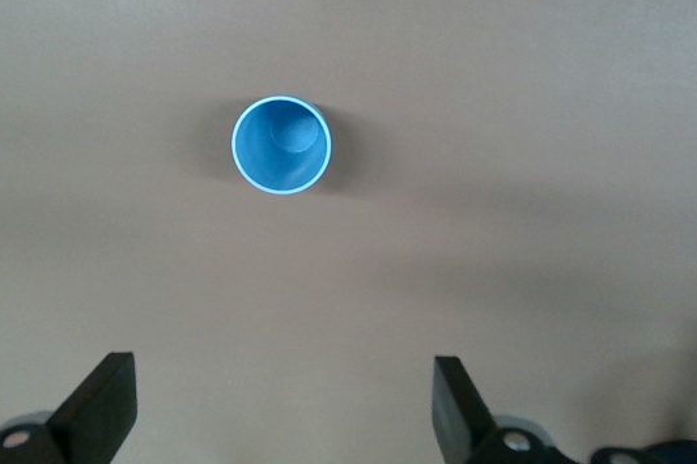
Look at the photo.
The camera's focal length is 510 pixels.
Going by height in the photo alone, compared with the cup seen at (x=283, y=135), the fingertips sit lower.
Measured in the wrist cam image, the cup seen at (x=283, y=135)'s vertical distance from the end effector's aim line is 6.8 cm up.
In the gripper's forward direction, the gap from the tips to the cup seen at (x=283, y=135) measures 34.7 cm.
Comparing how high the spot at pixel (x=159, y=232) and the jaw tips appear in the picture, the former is higher.
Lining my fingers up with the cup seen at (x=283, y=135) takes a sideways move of 2.5 cm left.
